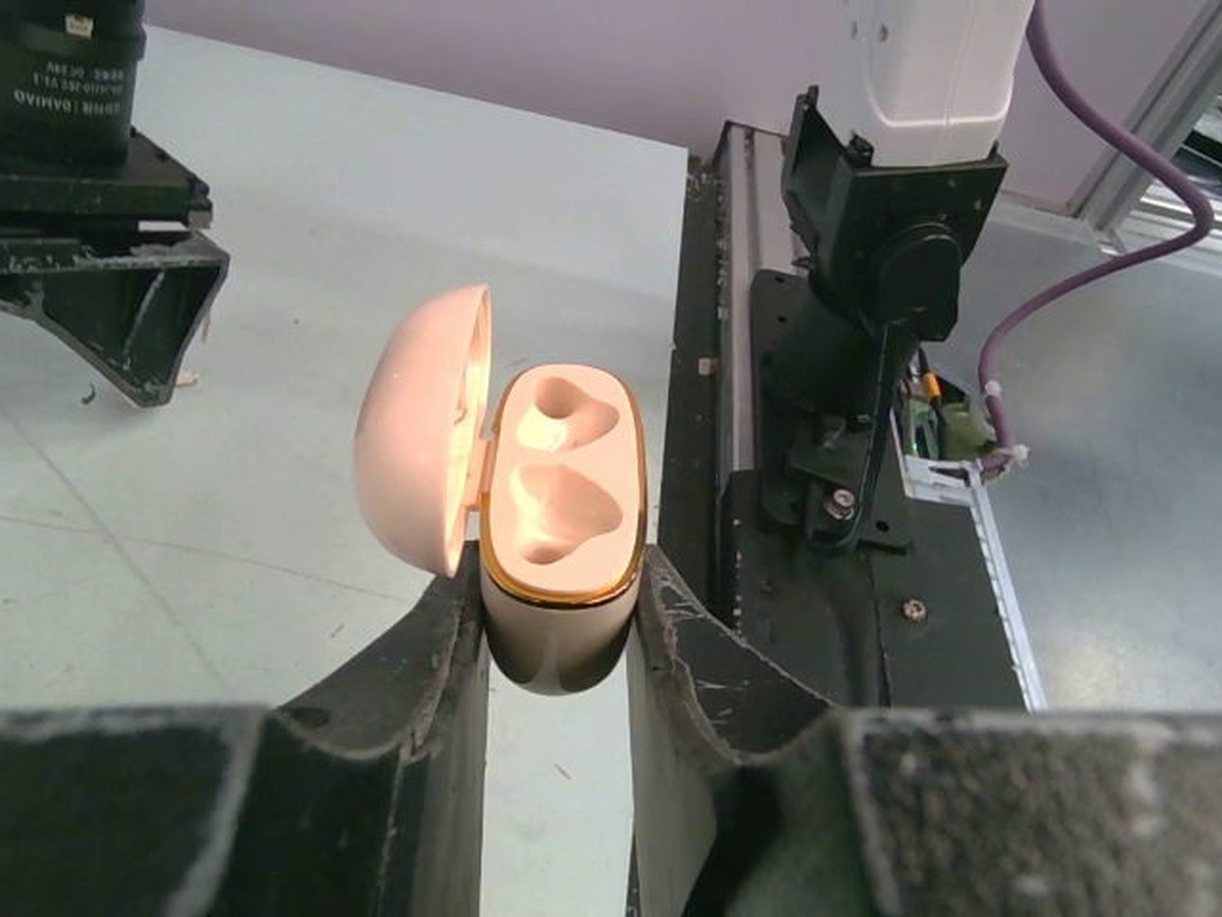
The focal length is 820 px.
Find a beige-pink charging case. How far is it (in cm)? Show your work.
Position in the image: (550, 478)
Edge pixels: (387, 341), (632, 601)
Apparent span = √((632 - 387)² + (601 - 341)²) = 357 px
Actual span ≈ 4.8 cm
Depth = focal length · actual span / apparent span = 820 · 4.8 / 357 = 11.0 cm
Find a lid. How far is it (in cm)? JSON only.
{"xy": [417, 447], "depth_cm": 10.0}
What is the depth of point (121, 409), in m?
0.347
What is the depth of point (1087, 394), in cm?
48.2
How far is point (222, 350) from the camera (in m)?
0.382
